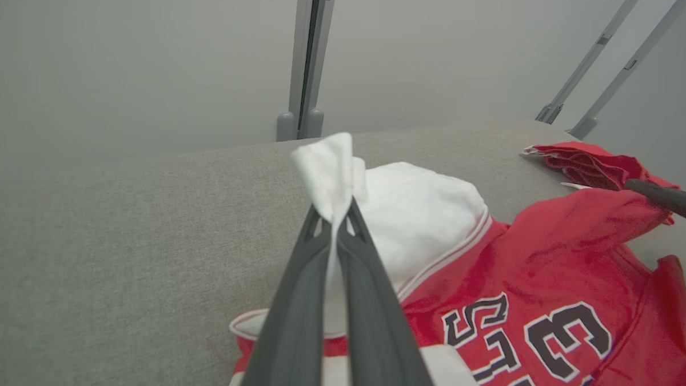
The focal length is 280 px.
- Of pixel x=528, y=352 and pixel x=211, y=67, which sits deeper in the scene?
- pixel x=211, y=67
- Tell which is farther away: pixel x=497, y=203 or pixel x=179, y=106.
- pixel x=179, y=106
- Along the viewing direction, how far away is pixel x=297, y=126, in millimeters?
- roughly 667 millimeters
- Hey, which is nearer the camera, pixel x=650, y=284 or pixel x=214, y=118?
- pixel x=650, y=284
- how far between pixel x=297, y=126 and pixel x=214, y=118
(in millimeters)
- roughly 187 millimeters
